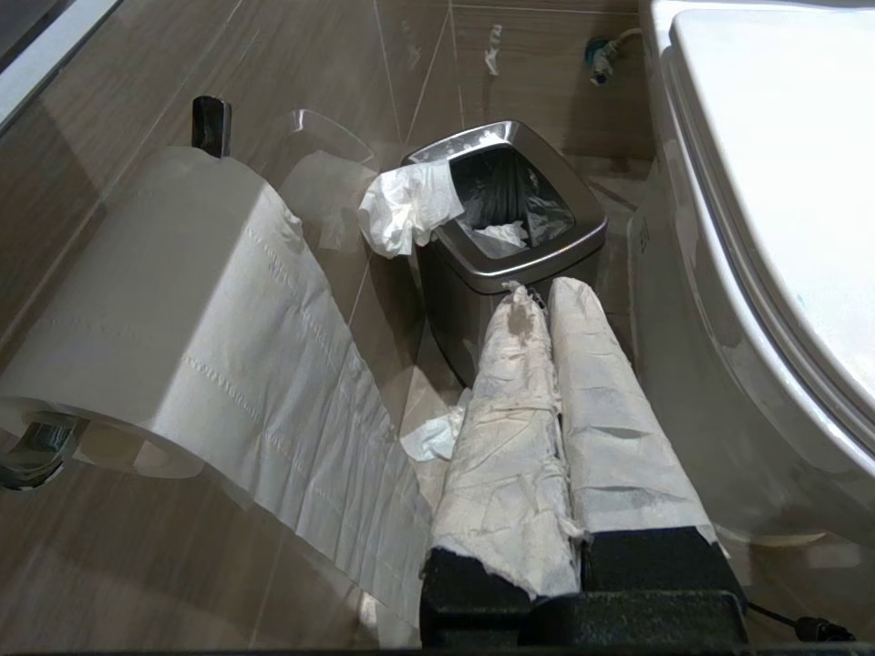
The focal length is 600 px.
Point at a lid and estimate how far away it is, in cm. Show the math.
Location: (521, 188)
Endpoints: (437, 229), (580, 177)
Size in the image = sqrt((580 - 437)^2 + (229 - 177)^2) = 152 px
True size: about 18.0 cm
Distance = focal length * true size / size in the image = 600 * 18.0 / 152 = 71.1 cm
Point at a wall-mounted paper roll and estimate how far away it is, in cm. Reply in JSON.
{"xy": [190, 347], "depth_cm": 18.9}
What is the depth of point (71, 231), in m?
0.262
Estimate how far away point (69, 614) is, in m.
0.277
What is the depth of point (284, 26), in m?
0.426
